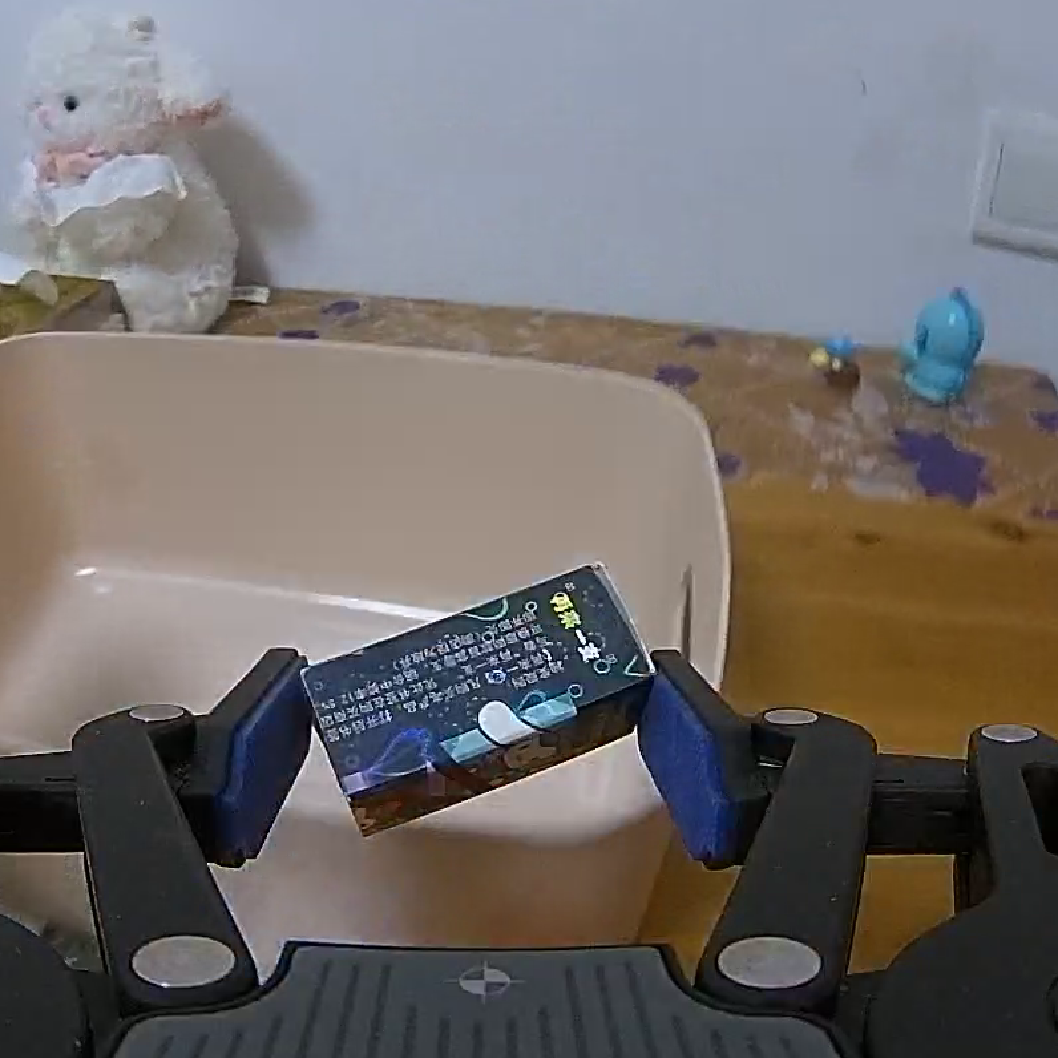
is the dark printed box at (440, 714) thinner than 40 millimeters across Yes.
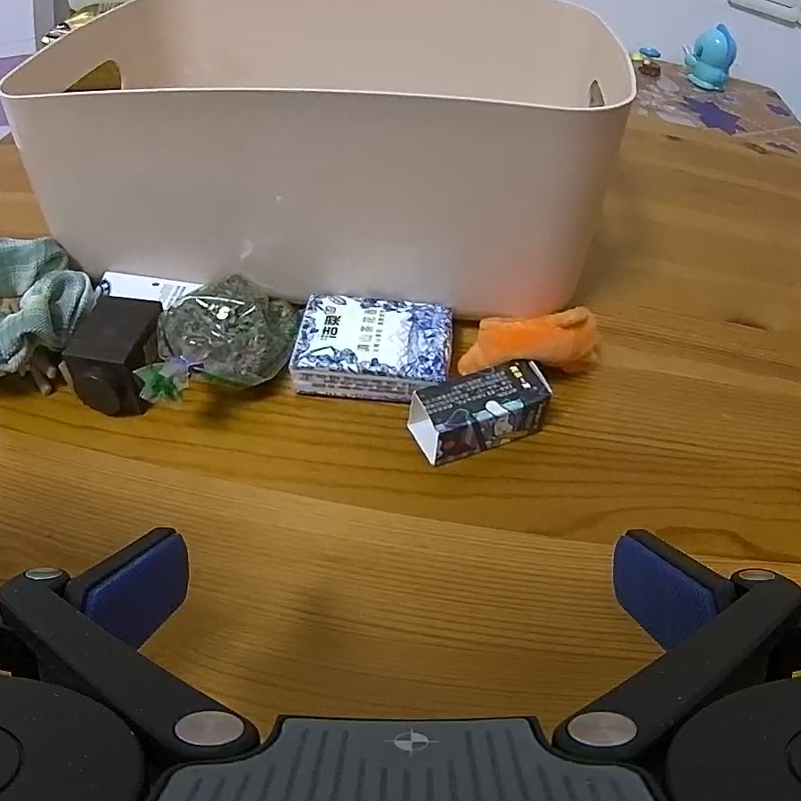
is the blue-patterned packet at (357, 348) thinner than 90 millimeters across Yes.
